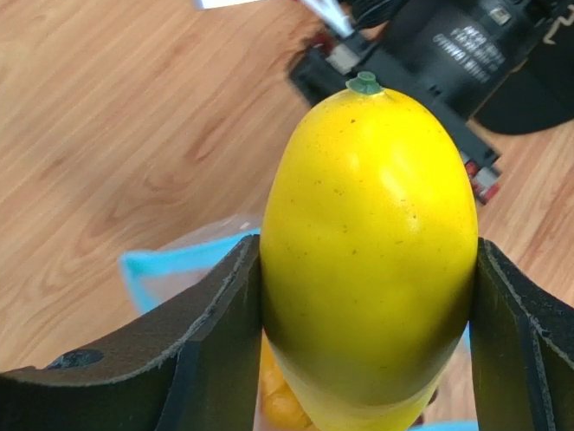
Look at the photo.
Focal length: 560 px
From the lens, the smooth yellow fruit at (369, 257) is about 116 mm away.
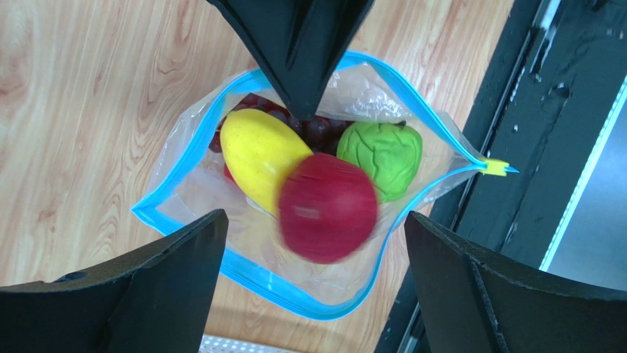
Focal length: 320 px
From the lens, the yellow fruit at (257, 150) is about 216 mm away.
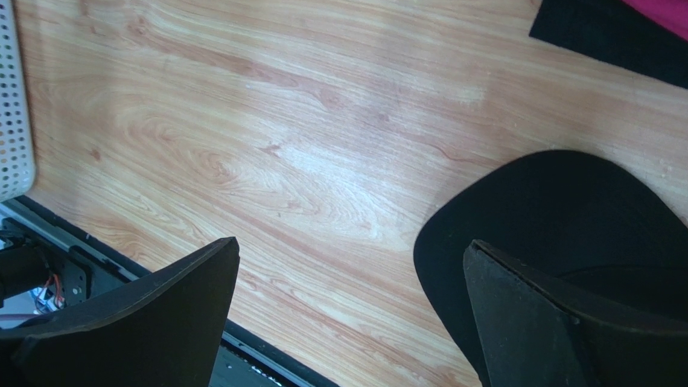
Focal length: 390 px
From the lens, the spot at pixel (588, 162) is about 237 mm away.
